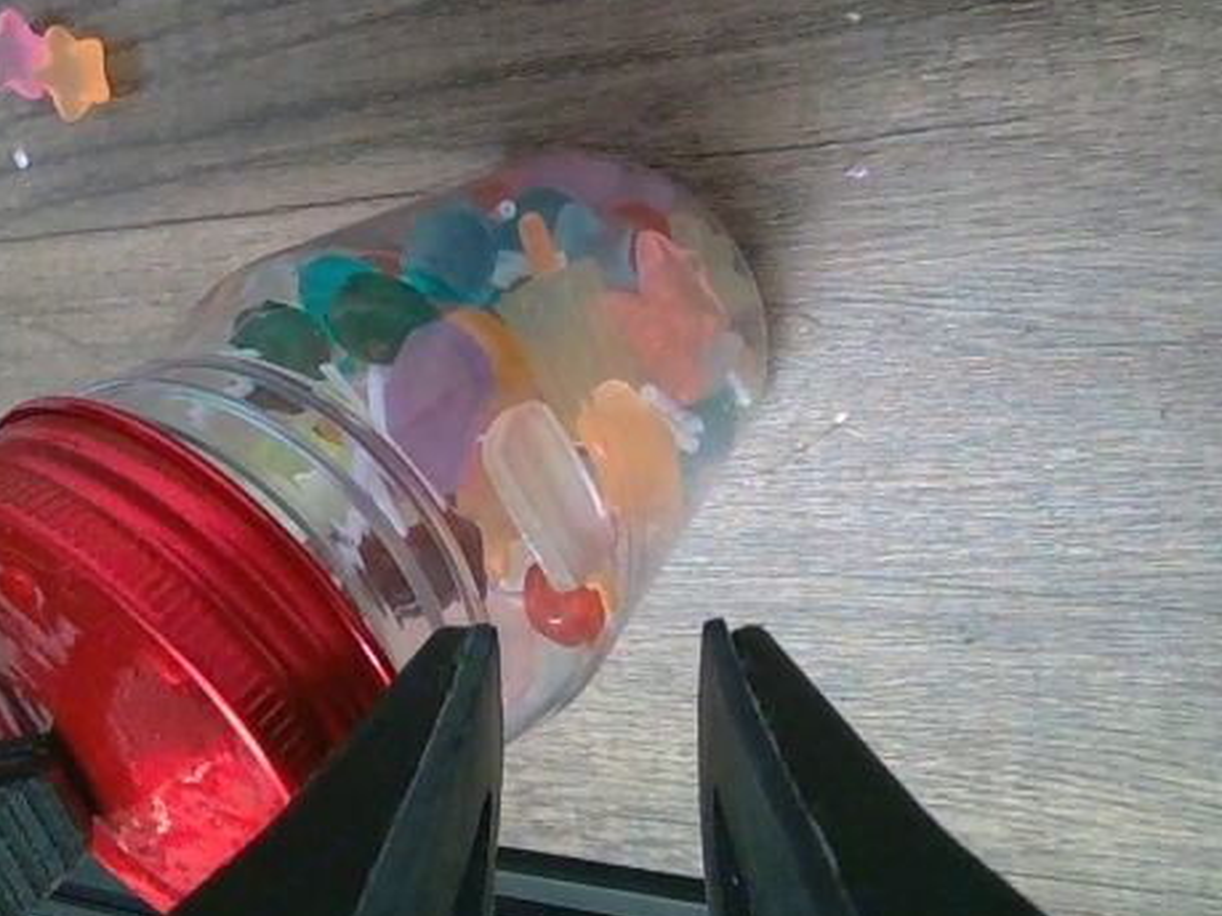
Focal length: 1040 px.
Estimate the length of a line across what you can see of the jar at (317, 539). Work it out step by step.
True size: about 12.8 cm
Edge pixels: (8, 733), (746, 272)
Apparent size = sqrt((746 - 8)^2 + (733 - 272)^2) = 870 px
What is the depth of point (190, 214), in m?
0.255
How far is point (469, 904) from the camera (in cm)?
8.1
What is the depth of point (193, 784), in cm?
9.6
